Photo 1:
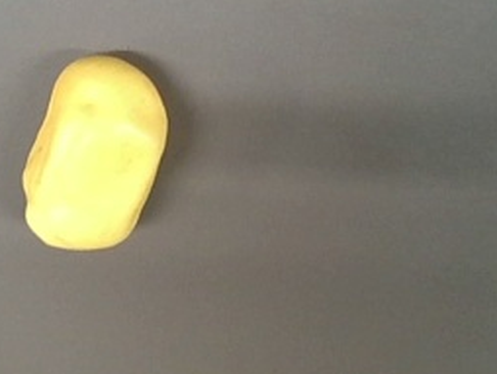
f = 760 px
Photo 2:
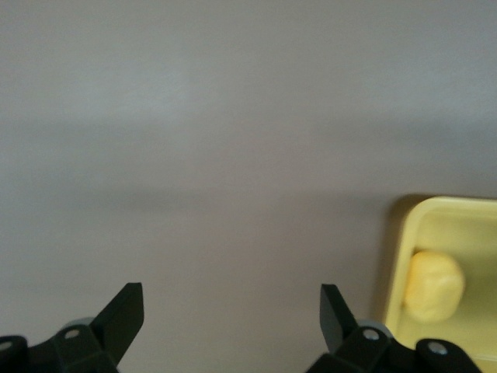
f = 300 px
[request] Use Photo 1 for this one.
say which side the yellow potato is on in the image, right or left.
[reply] left
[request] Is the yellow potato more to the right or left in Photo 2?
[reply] right
